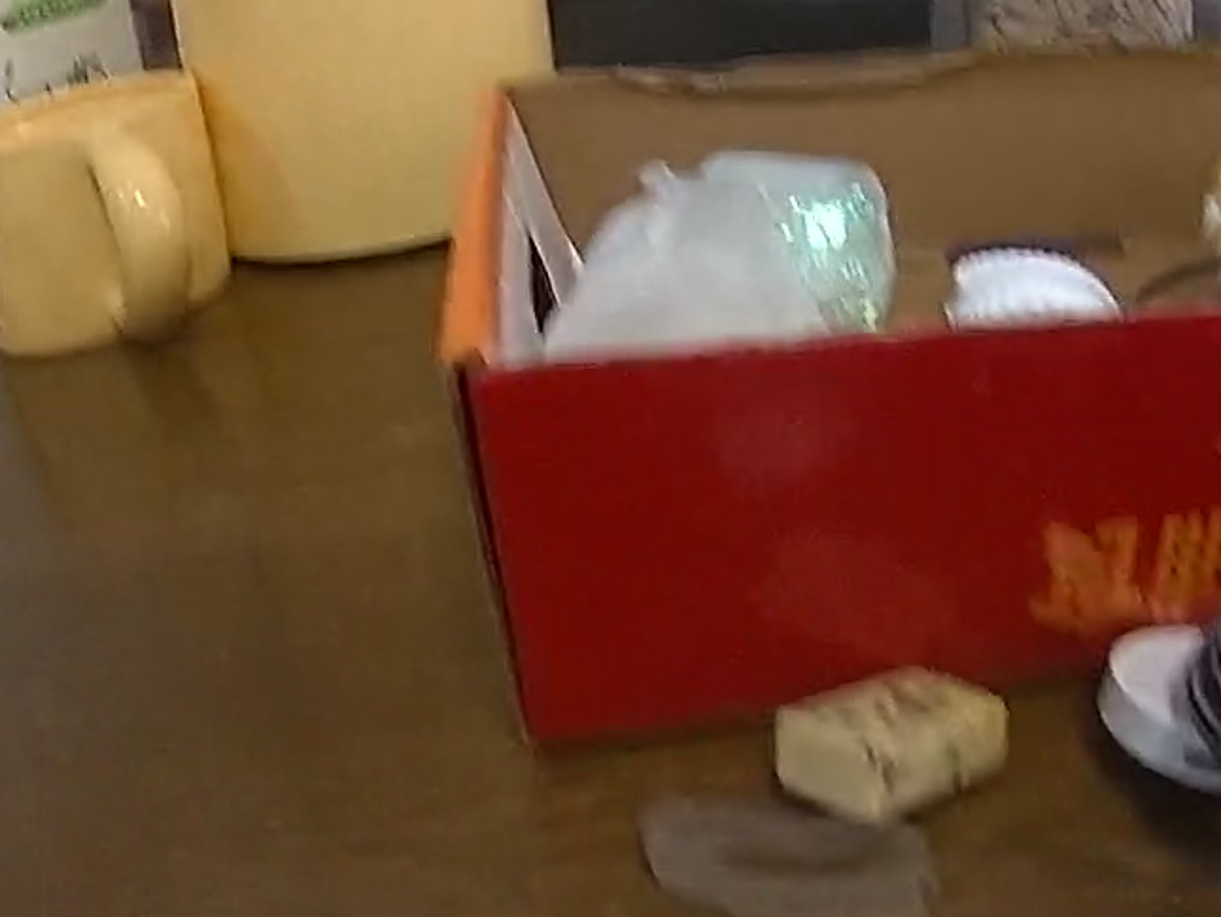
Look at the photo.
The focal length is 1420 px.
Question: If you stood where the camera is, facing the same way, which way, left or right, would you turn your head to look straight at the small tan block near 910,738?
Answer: right

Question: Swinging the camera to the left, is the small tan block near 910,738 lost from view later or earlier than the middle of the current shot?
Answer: earlier

